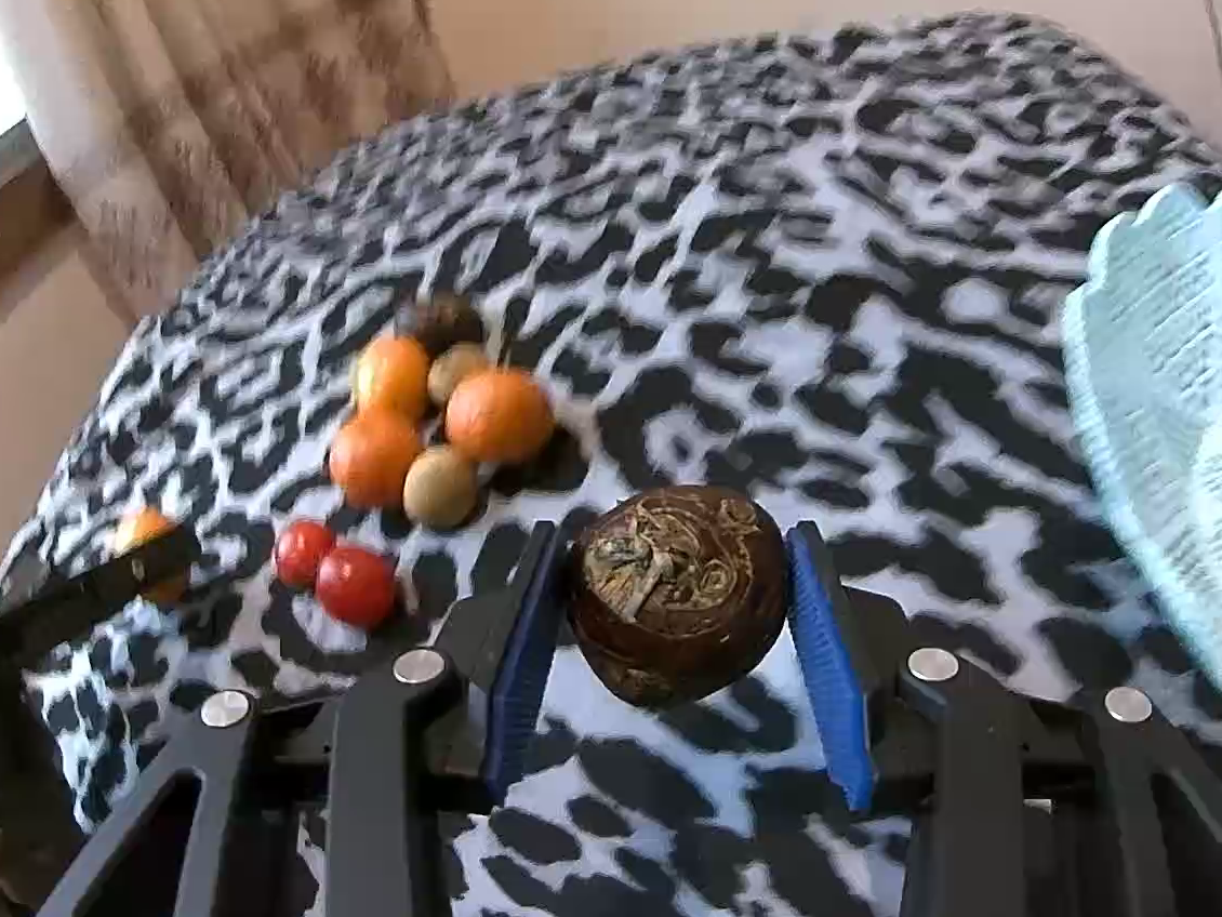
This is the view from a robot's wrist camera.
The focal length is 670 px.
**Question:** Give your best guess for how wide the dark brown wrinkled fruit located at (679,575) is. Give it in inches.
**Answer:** about 1.5 inches

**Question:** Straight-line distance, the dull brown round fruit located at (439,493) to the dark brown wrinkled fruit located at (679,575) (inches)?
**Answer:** about 5.5 inches

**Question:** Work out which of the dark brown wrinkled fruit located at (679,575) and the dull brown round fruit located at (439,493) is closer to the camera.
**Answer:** the dark brown wrinkled fruit

